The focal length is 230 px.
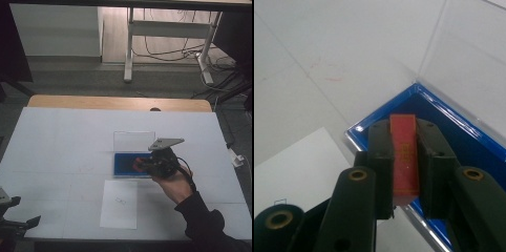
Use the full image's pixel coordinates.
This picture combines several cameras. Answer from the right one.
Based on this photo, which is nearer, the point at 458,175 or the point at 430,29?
the point at 458,175

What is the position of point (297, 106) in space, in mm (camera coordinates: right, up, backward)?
(-86, 20, -239)

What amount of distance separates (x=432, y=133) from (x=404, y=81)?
160mm

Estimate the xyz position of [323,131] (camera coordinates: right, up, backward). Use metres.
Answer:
(-0.053, -0.005, -0.218)

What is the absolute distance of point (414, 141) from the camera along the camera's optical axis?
0.312 feet

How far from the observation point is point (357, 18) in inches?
12.40

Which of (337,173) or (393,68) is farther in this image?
(393,68)

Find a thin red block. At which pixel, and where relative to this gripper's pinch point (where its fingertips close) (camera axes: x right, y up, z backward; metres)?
(405, 152), offset (0.001, -0.004, 0.020)

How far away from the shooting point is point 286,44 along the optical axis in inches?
11.76

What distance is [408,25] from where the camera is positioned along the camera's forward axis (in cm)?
29.5

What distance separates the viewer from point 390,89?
0.238 m

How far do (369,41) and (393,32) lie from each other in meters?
0.034

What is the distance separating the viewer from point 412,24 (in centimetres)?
29.5

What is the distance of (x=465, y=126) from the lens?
0.185 metres

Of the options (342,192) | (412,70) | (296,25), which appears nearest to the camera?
(342,192)

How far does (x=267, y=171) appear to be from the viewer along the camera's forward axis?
0.202 meters

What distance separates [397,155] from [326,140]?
133mm
